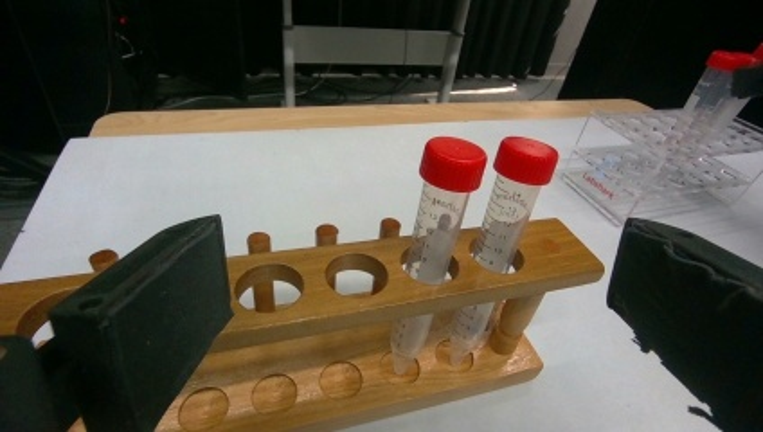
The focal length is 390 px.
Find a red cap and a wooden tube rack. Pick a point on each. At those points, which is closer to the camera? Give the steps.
Red cap: at (454, 161), depth ~ 12.2 cm
Wooden tube rack: at (296, 373), depth ~ 18.5 cm
Compare the depths: 12.2 < 18.5
Closer to the camera: red cap
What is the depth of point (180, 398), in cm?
17.1
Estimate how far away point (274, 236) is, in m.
0.276
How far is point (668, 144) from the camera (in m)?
0.318
